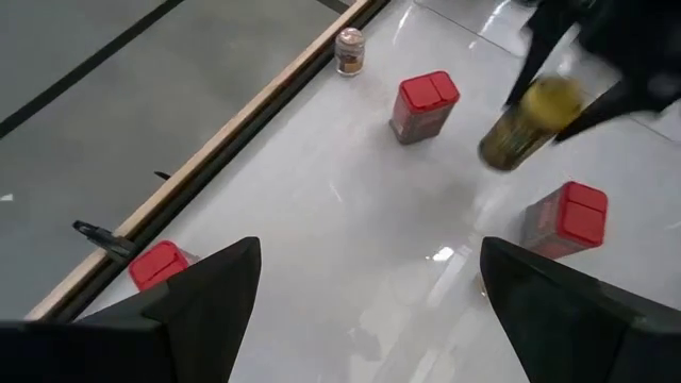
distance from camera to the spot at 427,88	41 centimetres
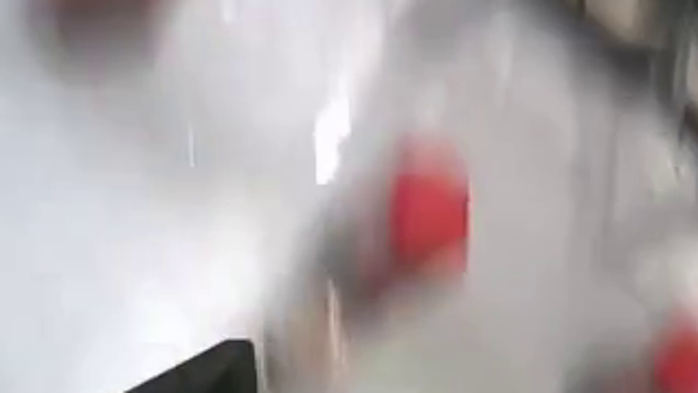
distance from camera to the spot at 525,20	68 centimetres
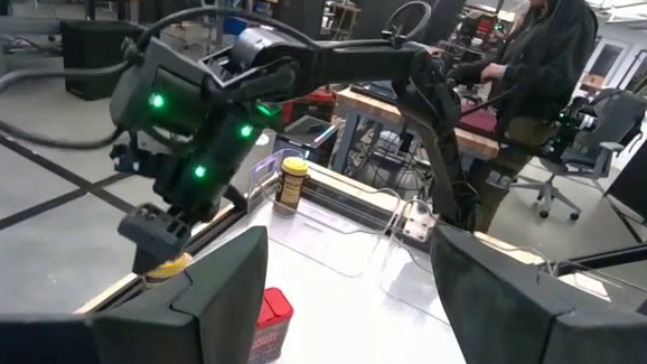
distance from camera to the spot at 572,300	6 centimetres
